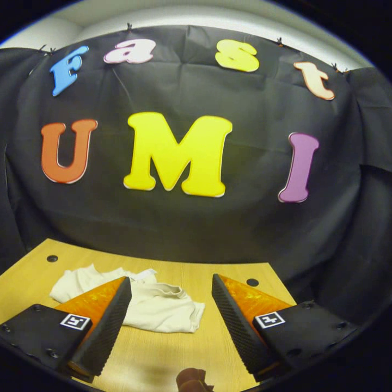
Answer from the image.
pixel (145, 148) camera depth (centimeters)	57
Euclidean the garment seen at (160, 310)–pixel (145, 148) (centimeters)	60
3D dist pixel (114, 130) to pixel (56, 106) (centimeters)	33
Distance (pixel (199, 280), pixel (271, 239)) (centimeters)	36
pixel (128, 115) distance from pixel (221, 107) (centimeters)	34
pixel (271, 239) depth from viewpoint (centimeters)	69
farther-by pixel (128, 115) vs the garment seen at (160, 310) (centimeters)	14
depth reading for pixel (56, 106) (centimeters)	45
